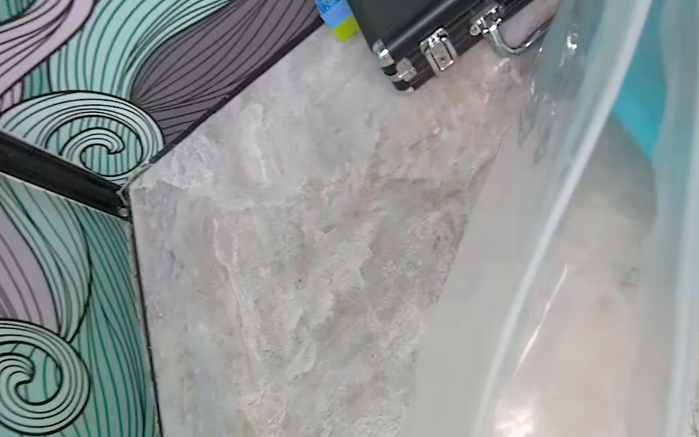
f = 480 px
Checking: how far is the spot at x=476, y=83 from the spot at x=361, y=46? Measure in mm. No need to be exact. ~153 mm.
the spot at x=288, y=228 or the spot at x=476, y=83 nearer to camera The spot at x=476, y=83.
depth check: the spot at x=361, y=46 vs the spot at x=25, y=204, which is farther The spot at x=25, y=204.
In this image, which is closer: the spot at x=113, y=8 or the spot at x=457, y=267? The spot at x=457, y=267.
Need depth of the spot at x=80, y=340 from the camera. Measure in mm. No need to be exact. ~597 mm.
